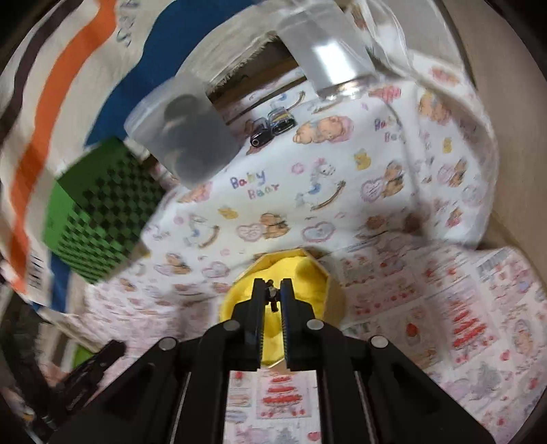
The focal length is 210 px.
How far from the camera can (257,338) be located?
76 millimetres

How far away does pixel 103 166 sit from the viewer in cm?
19.3

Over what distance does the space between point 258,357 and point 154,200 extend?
272 mm

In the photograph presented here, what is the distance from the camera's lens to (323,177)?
0.547 ft

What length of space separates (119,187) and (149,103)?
0.13m

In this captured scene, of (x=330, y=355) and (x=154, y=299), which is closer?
(x=330, y=355)

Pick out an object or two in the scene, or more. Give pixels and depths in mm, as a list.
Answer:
- yellow-lined box [301, 273]: 195 mm

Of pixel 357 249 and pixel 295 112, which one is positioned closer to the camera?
pixel 295 112

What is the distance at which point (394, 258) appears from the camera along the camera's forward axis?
18.8cm

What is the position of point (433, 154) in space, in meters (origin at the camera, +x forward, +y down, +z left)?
(0.149, -0.074, -0.157)

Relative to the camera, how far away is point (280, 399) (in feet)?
0.47

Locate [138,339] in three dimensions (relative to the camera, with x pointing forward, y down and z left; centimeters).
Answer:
(31.7, 22.1, 27.1)

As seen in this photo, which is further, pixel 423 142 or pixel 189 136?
pixel 189 136

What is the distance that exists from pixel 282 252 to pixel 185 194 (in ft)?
0.39

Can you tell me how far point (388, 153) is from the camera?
0.16 meters

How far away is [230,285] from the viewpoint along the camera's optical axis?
0.28m

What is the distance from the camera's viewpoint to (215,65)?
0.17m

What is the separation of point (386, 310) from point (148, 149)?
0.28 metres
